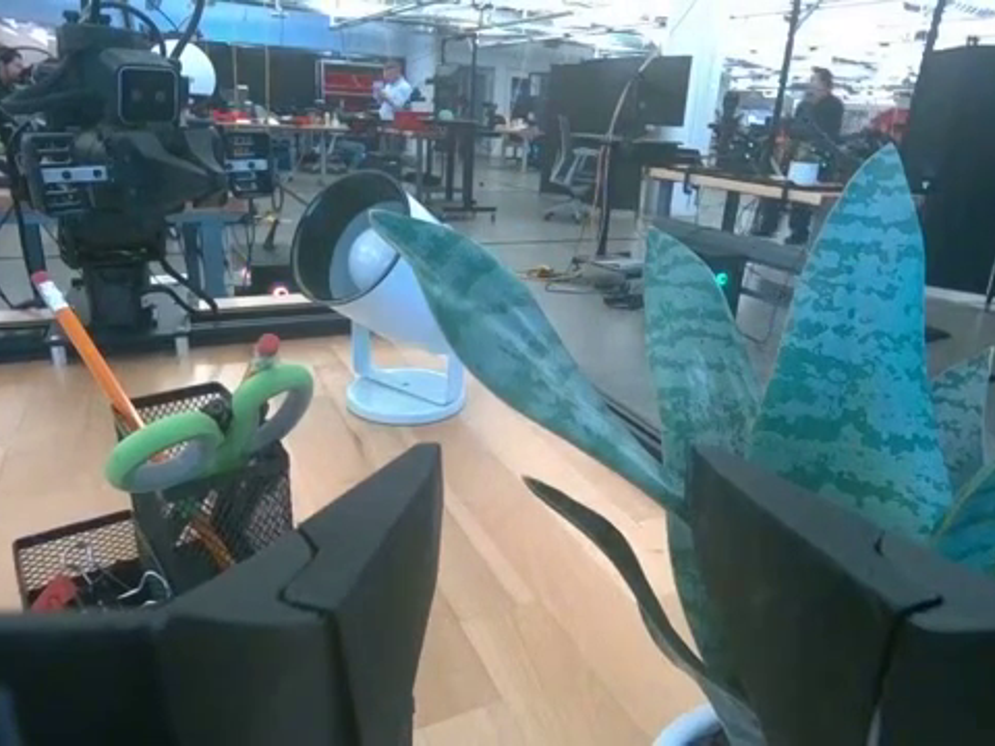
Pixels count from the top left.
The orange pencil near (77, 332): nearer than 47 centimetres to the end effector's fingertips? Yes or no? yes
